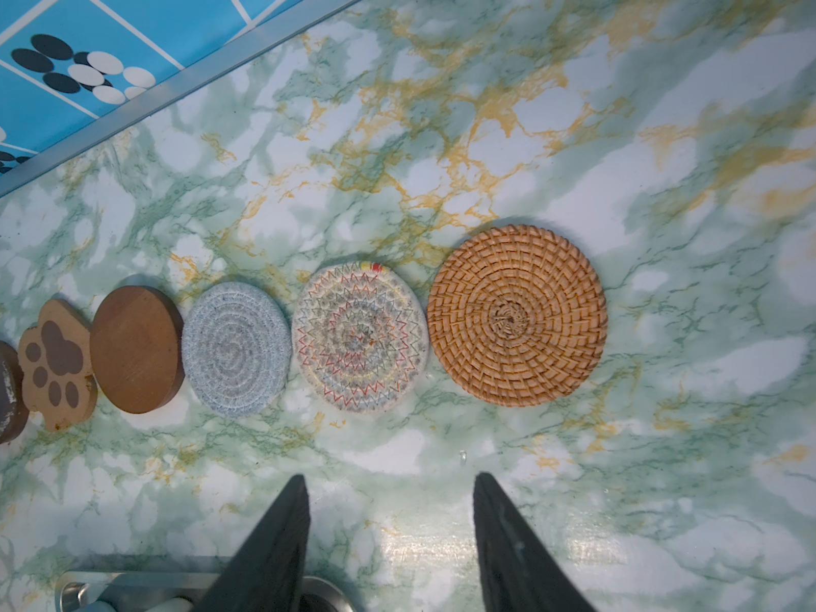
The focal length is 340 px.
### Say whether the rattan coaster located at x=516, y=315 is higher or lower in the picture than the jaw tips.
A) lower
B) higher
B

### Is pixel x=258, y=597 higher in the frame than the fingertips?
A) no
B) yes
A

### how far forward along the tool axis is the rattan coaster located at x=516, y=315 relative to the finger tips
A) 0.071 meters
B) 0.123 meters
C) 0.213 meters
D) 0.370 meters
B

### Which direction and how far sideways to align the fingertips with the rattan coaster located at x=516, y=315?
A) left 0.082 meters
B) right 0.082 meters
B

